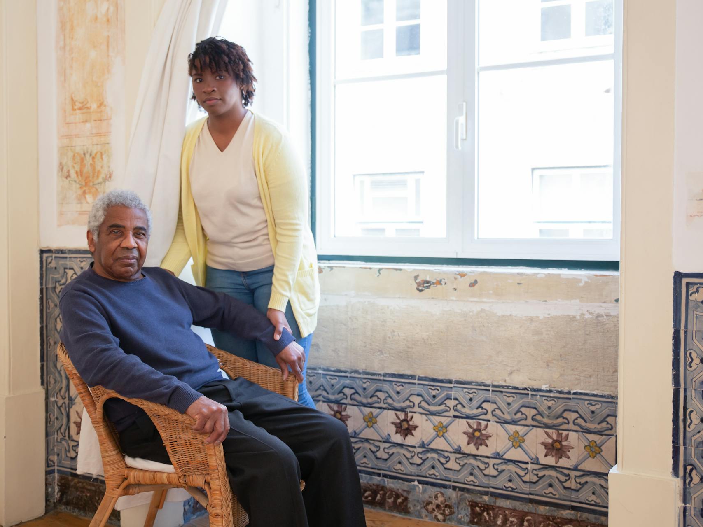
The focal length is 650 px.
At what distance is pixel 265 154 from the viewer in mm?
2191

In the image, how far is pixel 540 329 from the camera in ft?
7.96

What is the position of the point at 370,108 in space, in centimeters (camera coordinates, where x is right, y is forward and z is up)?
(9, 295, 71)

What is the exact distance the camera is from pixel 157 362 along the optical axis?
1932 millimetres

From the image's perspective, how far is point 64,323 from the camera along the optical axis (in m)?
1.85

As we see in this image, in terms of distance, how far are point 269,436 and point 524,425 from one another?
107 cm

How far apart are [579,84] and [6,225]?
94.0 inches

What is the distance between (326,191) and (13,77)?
1403mm

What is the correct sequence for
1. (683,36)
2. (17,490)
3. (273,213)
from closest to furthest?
(683,36)
(273,213)
(17,490)

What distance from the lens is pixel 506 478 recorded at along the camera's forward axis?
2.47 metres

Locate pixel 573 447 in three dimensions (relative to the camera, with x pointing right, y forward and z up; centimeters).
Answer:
(81, 237, -67)

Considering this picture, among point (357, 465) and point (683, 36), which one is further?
point (357, 465)

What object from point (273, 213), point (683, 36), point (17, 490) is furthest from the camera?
point (17, 490)

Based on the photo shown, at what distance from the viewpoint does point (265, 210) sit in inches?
88.6

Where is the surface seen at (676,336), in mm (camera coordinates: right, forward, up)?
(881, 1773, -199)

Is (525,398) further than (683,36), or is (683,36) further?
(525,398)

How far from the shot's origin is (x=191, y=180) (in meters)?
2.30

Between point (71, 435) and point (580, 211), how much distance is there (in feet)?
7.62

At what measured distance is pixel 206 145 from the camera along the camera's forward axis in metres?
2.30

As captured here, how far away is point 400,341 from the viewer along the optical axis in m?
2.64

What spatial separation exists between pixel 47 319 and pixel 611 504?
2.28 meters

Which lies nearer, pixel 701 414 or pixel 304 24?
pixel 701 414

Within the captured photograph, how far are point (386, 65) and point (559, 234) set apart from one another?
1073 mm
